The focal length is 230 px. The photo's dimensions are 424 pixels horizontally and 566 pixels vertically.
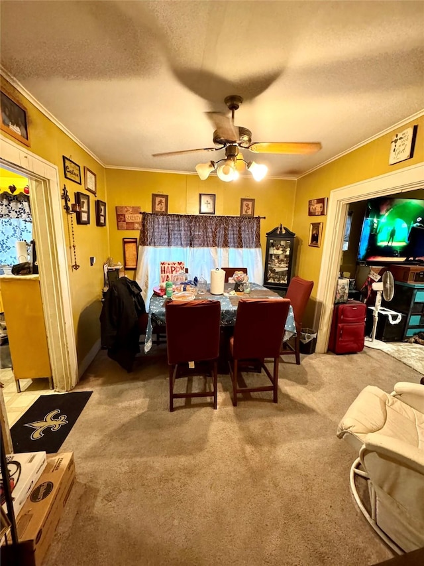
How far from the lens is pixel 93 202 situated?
285 cm

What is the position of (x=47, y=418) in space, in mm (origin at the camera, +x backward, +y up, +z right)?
(-1868, -1121, -1365)

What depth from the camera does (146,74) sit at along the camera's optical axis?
1.39 m

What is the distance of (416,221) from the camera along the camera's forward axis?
329 cm

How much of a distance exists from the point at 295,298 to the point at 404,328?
1.96 m

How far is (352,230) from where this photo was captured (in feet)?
11.7

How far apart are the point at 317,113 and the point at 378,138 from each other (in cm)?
80

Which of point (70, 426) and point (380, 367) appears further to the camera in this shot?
point (380, 367)

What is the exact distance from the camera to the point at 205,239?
3615 millimetres

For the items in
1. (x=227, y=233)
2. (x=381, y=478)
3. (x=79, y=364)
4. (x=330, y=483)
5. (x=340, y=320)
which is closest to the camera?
(x=381, y=478)

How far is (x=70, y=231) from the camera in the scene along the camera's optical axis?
7.39ft

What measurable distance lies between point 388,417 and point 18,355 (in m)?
3.03

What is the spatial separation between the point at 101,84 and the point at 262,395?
2.80 meters

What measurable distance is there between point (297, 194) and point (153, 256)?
2541mm

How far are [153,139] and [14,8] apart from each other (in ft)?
4.56

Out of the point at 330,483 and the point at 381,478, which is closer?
the point at 381,478

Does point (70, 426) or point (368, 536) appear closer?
point (368, 536)

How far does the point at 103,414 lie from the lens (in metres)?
1.94

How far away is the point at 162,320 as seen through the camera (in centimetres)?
207

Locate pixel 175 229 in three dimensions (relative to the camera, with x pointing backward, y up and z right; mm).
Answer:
(-3529, 830, -576)

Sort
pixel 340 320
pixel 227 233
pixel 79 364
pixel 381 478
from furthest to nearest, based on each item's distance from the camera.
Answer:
pixel 227 233, pixel 340 320, pixel 79 364, pixel 381 478

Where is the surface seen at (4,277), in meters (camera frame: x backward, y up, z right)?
(-1.96, 0.05, -1.81)

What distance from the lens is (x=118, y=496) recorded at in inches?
52.3
